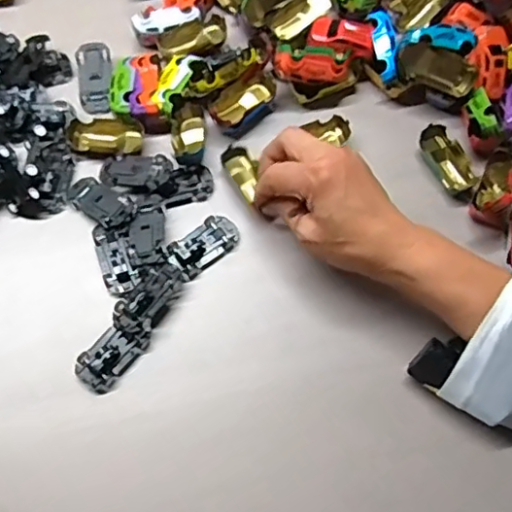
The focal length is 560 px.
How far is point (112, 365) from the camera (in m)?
0.419
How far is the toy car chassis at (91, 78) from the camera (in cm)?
50.3
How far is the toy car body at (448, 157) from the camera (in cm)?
47.7
